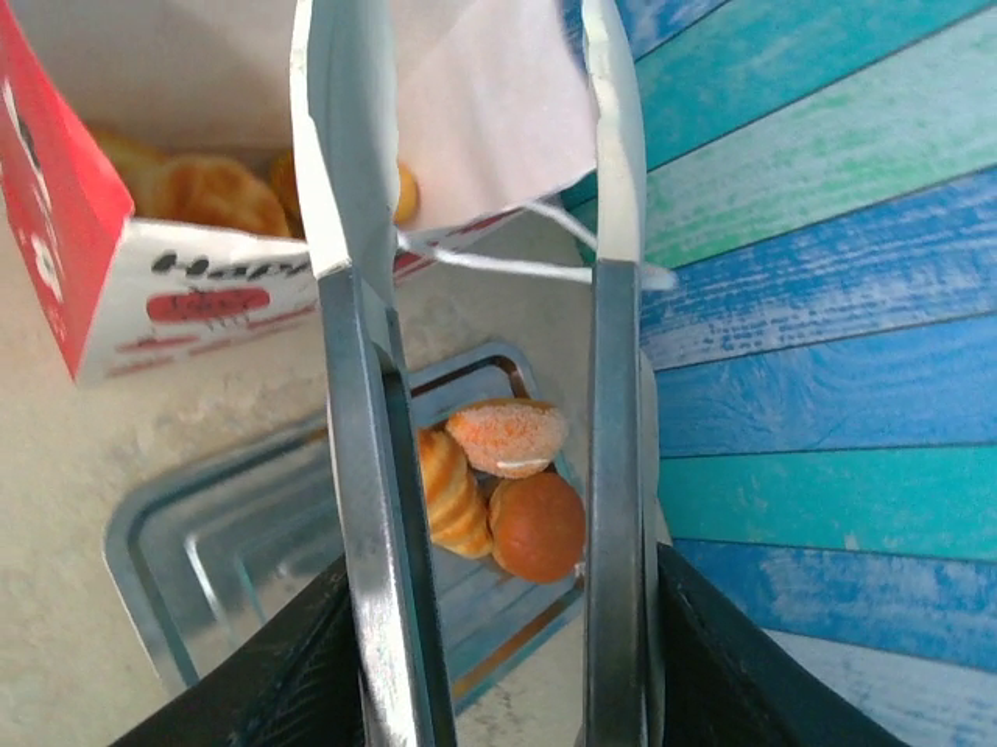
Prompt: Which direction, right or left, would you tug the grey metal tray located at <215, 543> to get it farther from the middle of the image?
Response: Left

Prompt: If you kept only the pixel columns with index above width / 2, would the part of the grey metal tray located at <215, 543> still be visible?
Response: No

